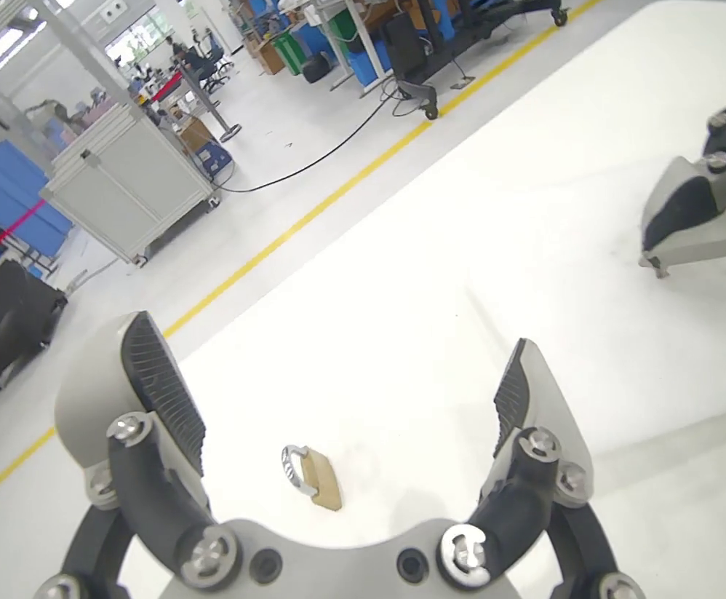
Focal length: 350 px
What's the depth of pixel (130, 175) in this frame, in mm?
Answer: approx. 2636 mm
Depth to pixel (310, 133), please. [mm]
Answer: approx. 2954 mm
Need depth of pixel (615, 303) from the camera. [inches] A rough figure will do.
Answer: approx. 10 in
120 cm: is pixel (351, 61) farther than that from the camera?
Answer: yes
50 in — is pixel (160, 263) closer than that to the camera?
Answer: no
